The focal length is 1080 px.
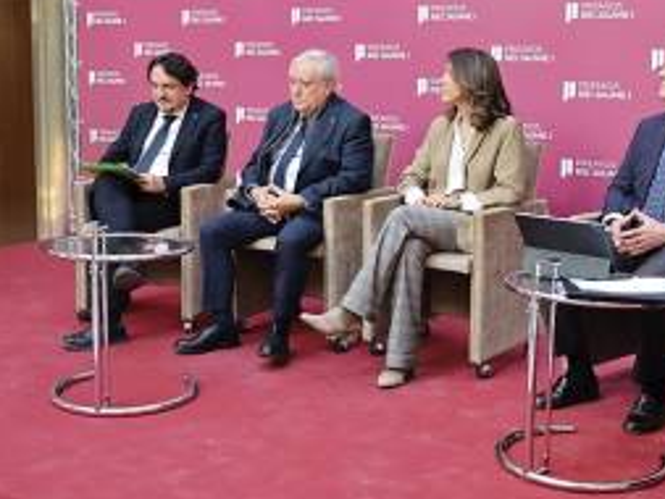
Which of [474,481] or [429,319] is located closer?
[474,481]

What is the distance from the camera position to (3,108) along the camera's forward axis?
6853 millimetres

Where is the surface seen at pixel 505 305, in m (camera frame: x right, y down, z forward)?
(0.57, 0.18, 3.55)

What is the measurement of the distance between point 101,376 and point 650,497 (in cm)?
157

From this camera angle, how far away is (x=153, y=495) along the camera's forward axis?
2.56 m

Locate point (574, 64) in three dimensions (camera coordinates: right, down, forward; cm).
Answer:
(95, -73, 419)

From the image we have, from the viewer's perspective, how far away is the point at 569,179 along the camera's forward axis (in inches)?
169

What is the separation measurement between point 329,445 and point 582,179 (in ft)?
6.08

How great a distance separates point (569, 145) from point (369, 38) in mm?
1076

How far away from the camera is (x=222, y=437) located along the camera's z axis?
2.97 meters

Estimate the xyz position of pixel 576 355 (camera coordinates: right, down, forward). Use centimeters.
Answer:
(72, 31, 320)

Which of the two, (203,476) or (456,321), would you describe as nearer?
(203,476)

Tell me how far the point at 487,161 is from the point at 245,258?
0.97m

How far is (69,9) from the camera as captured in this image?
230 inches

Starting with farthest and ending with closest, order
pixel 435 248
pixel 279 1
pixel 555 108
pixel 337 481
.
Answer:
pixel 279 1 → pixel 555 108 → pixel 435 248 → pixel 337 481

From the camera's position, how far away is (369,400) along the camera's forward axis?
3296 mm

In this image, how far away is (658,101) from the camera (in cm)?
400

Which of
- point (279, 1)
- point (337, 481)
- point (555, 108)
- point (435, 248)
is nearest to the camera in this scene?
point (337, 481)

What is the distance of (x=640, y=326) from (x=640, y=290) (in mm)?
568

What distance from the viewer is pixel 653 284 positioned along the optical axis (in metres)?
2.60

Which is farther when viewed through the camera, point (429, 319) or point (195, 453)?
point (429, 319)

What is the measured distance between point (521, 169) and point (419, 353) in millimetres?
757

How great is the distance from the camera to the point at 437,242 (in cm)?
349
